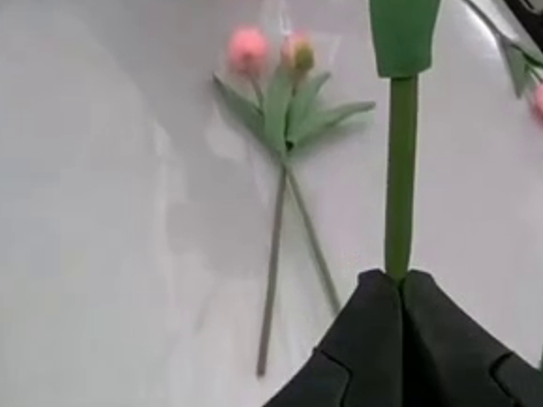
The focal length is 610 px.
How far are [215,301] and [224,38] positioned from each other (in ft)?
0.97

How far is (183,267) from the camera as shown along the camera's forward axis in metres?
0.38

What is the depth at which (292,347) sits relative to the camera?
13.90 inches

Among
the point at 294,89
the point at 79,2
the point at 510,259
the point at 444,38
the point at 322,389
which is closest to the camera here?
the point at 322,389

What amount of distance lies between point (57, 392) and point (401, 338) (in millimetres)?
273

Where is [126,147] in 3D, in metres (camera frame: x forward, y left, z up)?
(0.444, 0.101, 0.040)

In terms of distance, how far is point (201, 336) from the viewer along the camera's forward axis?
348 millimetres

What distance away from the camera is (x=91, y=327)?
0.34 meters

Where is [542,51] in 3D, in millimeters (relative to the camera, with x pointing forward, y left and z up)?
(695, -326, 183)

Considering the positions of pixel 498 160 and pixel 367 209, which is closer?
pixel 367 209

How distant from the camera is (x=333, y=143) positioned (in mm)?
496

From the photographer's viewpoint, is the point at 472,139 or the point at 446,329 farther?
the point at 472,139

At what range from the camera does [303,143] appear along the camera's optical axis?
1.580 ft

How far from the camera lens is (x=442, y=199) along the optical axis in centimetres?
47.3

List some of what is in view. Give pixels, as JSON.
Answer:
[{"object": "green stem", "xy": [399, 177]}]

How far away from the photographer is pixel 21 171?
0.41 m

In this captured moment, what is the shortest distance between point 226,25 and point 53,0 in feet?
0.50

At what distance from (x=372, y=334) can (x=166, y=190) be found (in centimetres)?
35.5
